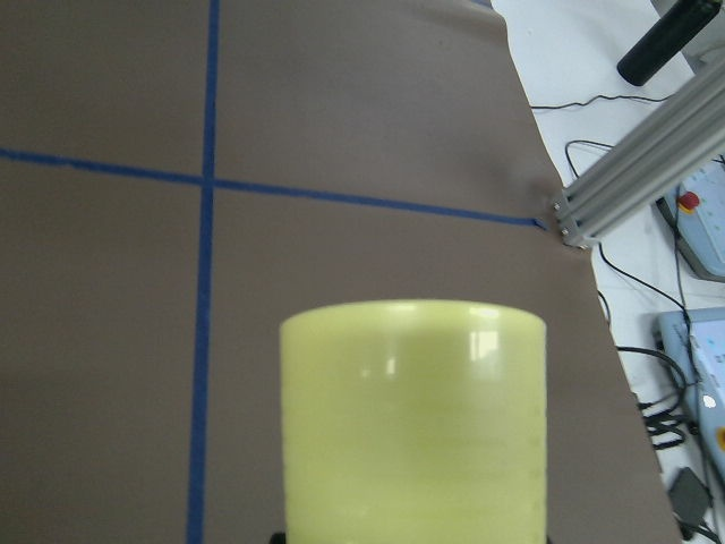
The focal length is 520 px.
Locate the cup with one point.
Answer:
[414, 419]

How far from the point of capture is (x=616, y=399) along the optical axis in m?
0.487

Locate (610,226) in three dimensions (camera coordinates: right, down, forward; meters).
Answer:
(0.249, -0.045, 0.530)

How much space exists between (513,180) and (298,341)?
529mm

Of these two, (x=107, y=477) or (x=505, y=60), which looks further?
(x=505, y=60)

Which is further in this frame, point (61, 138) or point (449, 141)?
point (449, 141)

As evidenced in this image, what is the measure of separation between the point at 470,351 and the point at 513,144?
57.7cm

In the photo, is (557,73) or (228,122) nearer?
(228,122)

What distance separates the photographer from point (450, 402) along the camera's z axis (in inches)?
3.60

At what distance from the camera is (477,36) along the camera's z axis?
714 millimetres

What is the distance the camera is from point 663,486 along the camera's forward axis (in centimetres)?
45.9

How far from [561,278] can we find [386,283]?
0.661 feet

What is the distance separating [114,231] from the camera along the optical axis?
1.260ft

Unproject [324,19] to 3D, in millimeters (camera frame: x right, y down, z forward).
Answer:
(-45, -289, 605)

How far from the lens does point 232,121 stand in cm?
47.8

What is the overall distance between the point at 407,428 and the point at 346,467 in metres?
0.013

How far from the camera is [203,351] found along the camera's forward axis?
0.366 m

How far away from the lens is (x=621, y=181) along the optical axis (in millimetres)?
504
